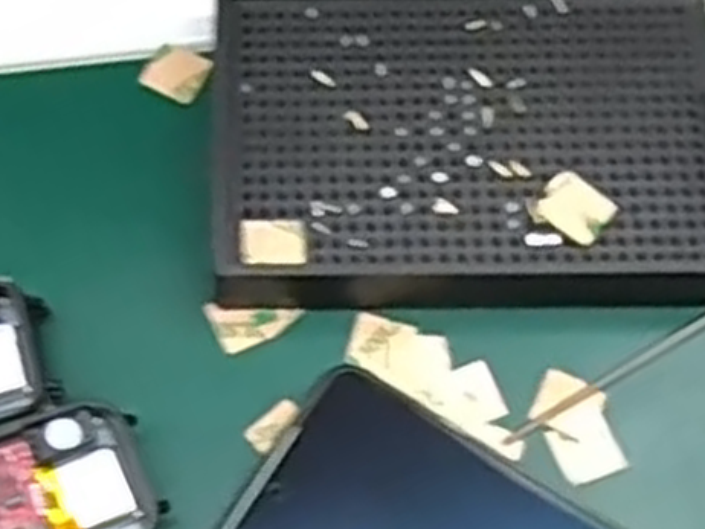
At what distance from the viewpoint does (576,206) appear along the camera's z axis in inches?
12.50

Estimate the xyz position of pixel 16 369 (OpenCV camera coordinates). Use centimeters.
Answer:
(-8.3, 2.6, 28.8)

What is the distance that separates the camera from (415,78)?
0.33m

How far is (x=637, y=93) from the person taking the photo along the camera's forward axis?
334 mm

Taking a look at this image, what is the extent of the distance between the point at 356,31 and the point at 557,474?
13.1 cm

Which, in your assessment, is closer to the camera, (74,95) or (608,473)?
(608,473)

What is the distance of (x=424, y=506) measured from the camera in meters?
0.29

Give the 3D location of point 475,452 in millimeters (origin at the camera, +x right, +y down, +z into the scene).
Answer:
(30, 47, 298)

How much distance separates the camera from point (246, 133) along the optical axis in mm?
320

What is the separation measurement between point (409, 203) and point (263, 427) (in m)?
0.07

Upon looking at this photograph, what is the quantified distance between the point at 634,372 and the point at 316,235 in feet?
0.29

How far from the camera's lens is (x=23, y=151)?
32.9 cm

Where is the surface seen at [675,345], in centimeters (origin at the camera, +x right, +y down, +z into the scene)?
(8.4, 2.2, 32.3)

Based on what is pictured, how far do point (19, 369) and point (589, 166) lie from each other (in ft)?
0.52

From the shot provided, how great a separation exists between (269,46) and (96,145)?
0.06 meters

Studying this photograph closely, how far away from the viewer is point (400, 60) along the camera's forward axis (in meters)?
0.33

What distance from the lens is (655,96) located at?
13.15 inches

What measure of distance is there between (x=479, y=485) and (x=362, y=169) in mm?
87

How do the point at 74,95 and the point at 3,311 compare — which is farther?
the point at 74,95

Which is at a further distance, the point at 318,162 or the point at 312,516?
the point at 318,162

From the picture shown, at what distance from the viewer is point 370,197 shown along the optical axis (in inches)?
12.41
